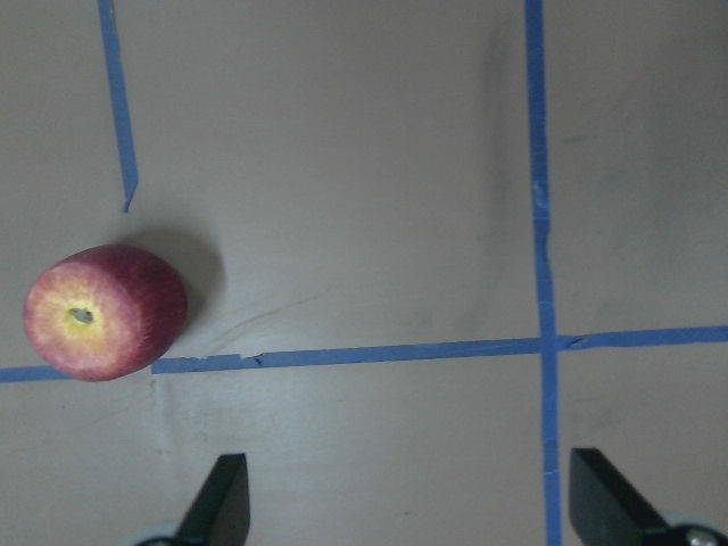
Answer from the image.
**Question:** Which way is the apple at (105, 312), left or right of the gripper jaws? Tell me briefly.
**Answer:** The apple at (105, 312)? left.

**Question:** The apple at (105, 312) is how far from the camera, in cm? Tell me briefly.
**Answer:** Roughly 27.3cm.

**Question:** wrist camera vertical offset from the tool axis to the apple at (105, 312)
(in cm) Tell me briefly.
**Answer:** 2.5cm up in the wrist view.

